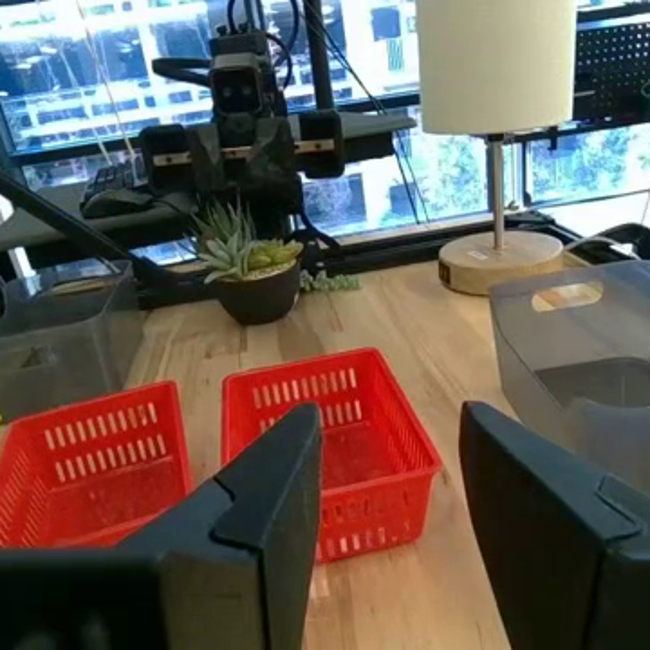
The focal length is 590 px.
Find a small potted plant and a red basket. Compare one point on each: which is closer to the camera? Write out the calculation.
Small potted plant: pixel (251, 278), depth ~ 61.4 cm
Red basket: pixel (380, 459), depth ~ 39.7 cm
Depths: 39.7 < 61.4
Closer: red basket
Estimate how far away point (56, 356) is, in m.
0.497
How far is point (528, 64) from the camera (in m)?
0.551
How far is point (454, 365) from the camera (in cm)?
50.4
